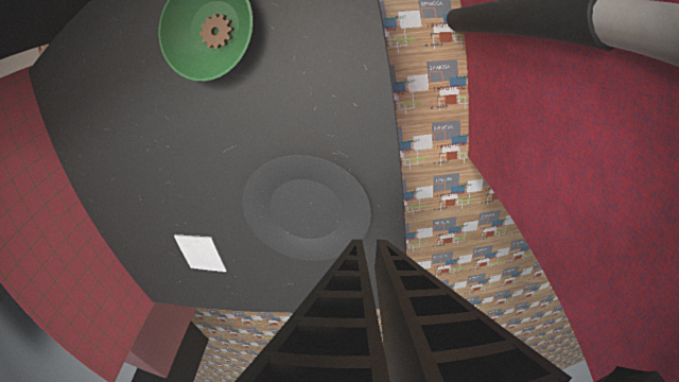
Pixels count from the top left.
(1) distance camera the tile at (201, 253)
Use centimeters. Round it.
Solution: 50 cm
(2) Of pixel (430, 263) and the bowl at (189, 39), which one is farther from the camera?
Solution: pixel (430, 263)
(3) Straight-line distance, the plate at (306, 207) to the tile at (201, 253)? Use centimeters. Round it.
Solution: 26 cm
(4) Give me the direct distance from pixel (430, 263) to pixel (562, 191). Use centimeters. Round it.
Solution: 106 cm
